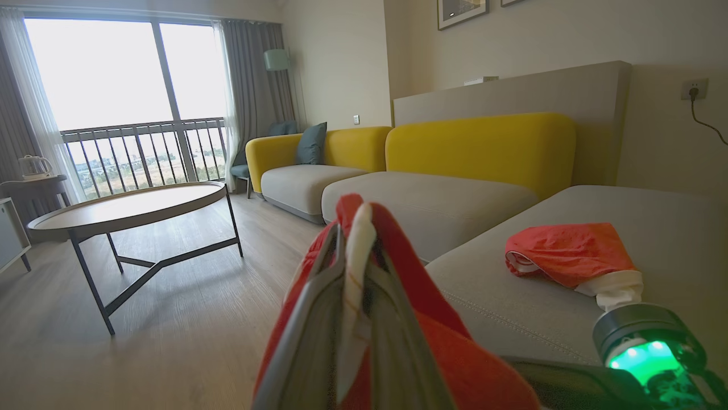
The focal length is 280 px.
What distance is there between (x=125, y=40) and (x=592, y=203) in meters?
3.938

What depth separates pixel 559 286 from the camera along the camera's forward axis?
49.4 centimetres

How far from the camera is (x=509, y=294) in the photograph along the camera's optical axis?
51.7 cm

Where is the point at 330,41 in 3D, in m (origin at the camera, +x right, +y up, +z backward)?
(-0.302, 1.533, -2.729)

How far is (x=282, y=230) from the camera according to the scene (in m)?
2.004

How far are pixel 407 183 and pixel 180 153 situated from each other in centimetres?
290.5

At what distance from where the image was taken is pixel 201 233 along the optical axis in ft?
6.767

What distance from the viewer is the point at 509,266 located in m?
0.555

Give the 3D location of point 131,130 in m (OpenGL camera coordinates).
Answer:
(-2.406, 0.687, -2.850)

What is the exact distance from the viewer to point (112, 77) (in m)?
2.675

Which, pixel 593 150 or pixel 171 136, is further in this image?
pixel 171 136

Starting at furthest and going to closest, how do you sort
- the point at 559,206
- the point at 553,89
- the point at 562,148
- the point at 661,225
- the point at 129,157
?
1. the point at 129,157
2. the point at 553,89
3. the point at 562,148
4. the point at 559,206
5. the point at 661,225

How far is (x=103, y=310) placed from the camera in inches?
40.85

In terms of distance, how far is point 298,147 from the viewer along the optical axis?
282.8 centimetres

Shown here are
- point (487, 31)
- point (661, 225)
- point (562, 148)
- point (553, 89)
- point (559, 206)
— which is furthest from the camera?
point (487, 31)

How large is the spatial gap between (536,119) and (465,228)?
0.668m

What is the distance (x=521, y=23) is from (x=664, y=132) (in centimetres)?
95.8

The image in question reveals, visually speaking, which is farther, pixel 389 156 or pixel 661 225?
pixel 389 156

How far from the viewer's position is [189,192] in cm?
136.1

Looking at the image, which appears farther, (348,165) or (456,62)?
(348,165)

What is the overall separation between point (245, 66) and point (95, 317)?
9.520ft

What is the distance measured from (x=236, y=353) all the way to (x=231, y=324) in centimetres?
16.2

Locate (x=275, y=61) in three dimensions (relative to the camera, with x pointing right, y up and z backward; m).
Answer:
(-0.991, 1.556, -3.193)
